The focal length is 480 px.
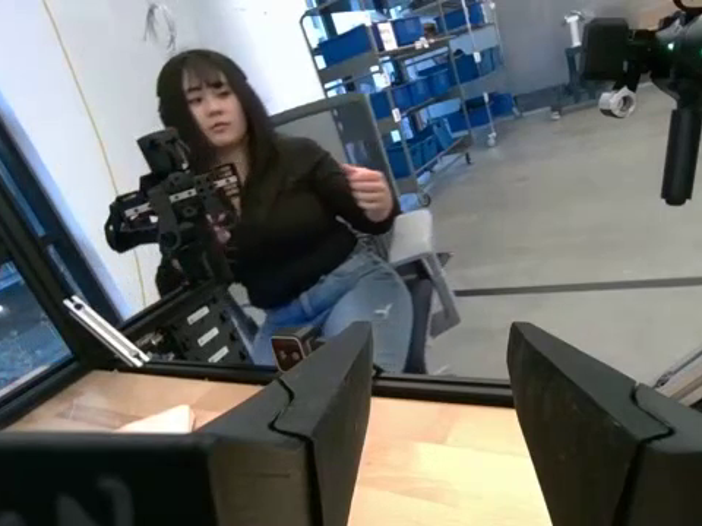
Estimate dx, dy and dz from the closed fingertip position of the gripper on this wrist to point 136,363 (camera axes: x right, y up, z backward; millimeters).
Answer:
(-323, -123, -592)

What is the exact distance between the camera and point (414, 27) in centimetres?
305.4

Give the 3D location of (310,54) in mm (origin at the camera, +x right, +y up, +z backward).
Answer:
(-229, 1223, -2812)

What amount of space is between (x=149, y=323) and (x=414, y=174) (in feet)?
8.633

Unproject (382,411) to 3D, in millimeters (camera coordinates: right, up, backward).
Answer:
(28, -130, -413)

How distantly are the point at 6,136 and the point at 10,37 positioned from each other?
0.379 m

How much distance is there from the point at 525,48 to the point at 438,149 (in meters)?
0.921

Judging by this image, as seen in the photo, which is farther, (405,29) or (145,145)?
(405,29)

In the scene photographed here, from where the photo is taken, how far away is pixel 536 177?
117.86 inches

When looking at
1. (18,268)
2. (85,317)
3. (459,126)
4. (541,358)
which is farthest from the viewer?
(459,126)

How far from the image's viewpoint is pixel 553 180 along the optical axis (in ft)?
9.339

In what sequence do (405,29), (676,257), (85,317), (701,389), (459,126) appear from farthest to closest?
(459,126), (405,29), (676,257), (85,317), (701,389)

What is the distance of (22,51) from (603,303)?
239.6 centimetres

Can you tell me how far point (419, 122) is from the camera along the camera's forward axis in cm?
320.4

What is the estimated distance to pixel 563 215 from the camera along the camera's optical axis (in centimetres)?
236.7

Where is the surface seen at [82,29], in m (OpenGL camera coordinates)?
(-1.113, 0.974, -2.075)

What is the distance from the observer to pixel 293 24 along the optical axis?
2.670m

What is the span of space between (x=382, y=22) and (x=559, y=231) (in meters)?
1.750

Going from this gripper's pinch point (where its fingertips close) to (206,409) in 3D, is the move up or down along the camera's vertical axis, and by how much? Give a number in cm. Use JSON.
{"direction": "down", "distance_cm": 13.7}

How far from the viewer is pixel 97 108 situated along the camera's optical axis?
7.087ft

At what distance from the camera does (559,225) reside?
2.271 m

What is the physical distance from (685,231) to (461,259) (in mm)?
953

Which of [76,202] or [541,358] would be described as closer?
[541,358]

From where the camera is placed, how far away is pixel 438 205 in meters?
3.199

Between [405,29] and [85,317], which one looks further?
[405,29]

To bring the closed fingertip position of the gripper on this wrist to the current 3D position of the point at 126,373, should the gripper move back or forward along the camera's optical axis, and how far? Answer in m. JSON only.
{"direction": "forward", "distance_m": 0.585}

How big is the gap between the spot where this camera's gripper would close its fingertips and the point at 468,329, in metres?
1.685
